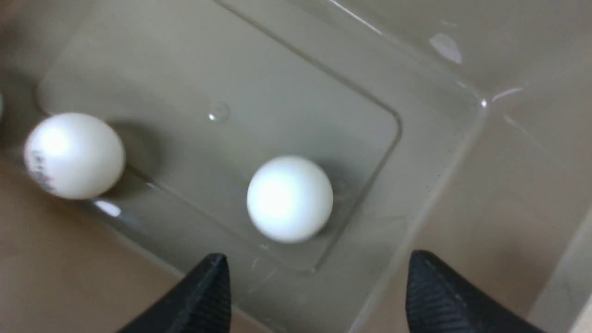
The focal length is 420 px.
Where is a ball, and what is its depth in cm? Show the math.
Location: (75, 151)
Opposite edges: (74, 113), (74, 199)
Size in the image = 199 - 113 = 86 px
Physical size ≈ 3.8 cm
Distance from the camera = focal length · physical size / size in the image = 420 · 3.8 / 86 = 18.6 cm
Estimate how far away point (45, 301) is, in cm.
14.1
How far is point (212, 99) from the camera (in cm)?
22.2
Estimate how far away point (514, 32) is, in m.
0.188
